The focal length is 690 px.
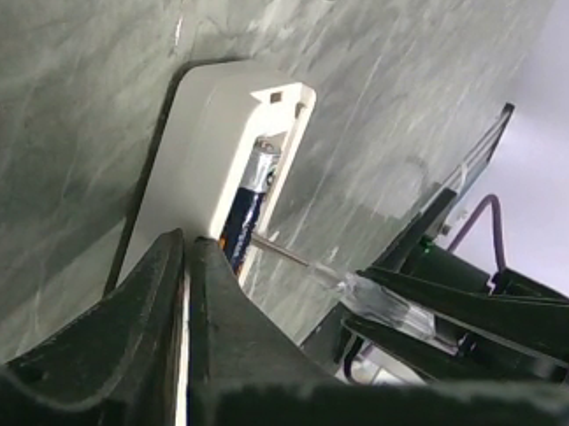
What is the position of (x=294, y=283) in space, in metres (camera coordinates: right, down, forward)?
(0.004, 0.032, 0.324)

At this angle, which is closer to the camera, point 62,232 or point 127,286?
point 127,286

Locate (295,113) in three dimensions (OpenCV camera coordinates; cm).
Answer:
(0.2, -2.4, 16.5)

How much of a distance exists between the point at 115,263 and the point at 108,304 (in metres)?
0.064

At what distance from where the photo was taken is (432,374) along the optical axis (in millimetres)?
214

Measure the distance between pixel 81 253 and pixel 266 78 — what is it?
0.185 feet

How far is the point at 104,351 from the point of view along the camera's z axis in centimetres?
8.3

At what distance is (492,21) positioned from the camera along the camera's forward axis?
429 millimetres

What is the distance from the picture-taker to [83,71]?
0.117m

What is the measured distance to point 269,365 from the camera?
0.081 m

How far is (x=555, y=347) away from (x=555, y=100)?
1.963ft

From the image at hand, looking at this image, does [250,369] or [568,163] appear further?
[568,163]

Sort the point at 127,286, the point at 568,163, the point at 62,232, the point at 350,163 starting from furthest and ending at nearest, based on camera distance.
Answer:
1. the point at 568,163
2. the point at 350,163
3. the point at 62,232
4. the point at 127,286

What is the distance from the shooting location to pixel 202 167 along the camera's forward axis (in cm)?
14.6

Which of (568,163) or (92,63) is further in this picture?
(568,163)

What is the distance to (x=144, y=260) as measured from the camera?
0.124 meters

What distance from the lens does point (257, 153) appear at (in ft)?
0.498

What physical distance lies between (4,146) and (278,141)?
70 mm

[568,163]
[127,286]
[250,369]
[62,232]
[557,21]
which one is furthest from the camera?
[568,163]

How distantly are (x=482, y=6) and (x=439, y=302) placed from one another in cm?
22.1

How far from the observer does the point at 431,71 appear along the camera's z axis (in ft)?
1.142

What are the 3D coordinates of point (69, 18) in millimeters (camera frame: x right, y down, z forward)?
(-35, -32, 107)

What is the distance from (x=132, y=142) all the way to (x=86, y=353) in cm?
6.9
